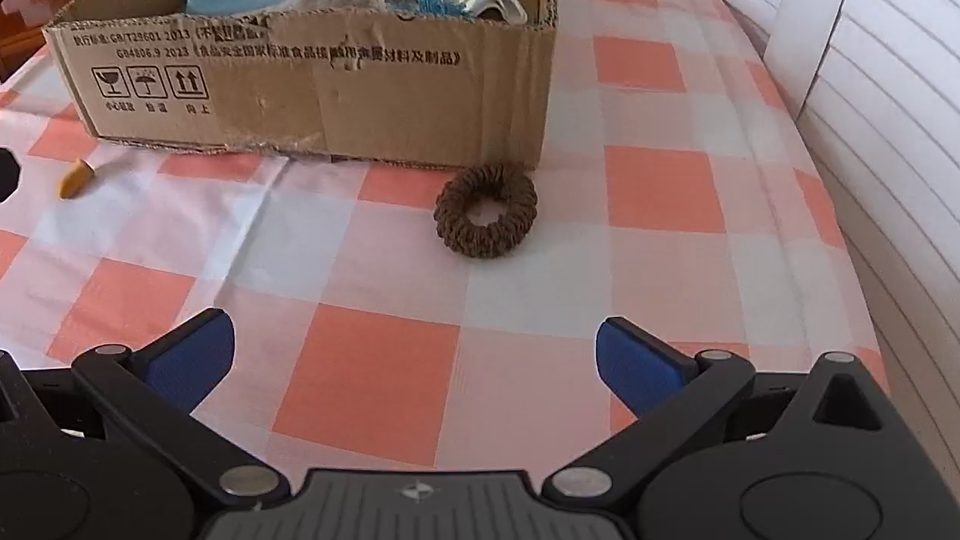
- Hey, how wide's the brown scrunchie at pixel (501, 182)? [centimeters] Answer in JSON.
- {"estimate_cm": 4.1}
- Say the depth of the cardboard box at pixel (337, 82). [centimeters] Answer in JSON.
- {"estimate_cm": 23.0}
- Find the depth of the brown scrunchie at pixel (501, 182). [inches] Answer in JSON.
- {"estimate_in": 9.4}
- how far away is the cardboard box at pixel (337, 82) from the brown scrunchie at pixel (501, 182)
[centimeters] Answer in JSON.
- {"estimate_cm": 8.0}
